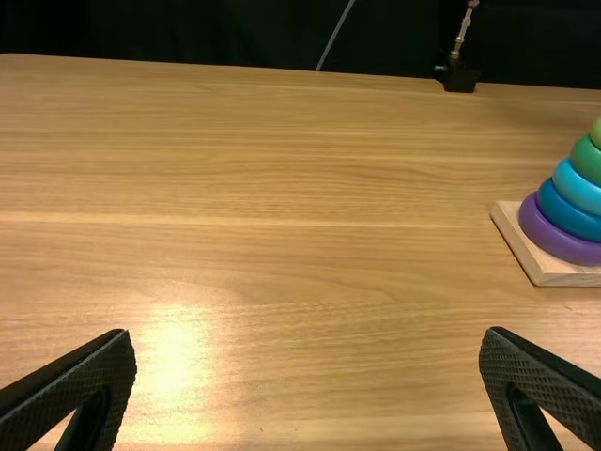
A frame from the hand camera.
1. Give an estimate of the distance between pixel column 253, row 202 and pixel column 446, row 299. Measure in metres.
0.178 m
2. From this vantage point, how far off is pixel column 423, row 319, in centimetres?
25.2 cm
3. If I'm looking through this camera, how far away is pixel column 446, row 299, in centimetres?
26.6 cm
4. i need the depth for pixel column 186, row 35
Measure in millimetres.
554 mm
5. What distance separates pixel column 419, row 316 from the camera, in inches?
10.0 in
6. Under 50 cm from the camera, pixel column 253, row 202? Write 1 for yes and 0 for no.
1
